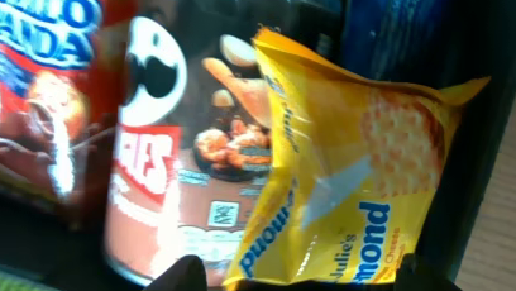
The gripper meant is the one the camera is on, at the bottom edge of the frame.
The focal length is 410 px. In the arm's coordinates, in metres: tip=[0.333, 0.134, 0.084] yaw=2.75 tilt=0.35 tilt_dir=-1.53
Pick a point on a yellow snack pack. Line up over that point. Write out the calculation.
Yellow snack pack: at (363, 130)
Spot straight below the gripper: (306, 254)
Gap right in the image ≈ 0.015 m
Gap up in the image ≈ 0.034 m
Image right, in the arm's axes = (cos(yaw), sin(yaw)) = (cos(2.75), sin(2.75)) = (-0.924, 0.382)
Image up, in the arm's axes = (-sin(yaw), cos(yaw)) = (-0.382, -0.924)
Move = gap right * image right + gap up * image up = 0.015 * (-0.924, 0.382) + 0.034 * (-0.382, -0.924) = (-0.027, -0.026) m
Target = tip + move = (0.333, 0.134) + (-0.027, -0.026) = (0.306, 0.108) m
Length of the move = sqrt((-0.027)^2 + (-0.026)^2) = 0.037 m
Lined up before the move (within 0.02 m)? 0.037 >= 0.02, so no
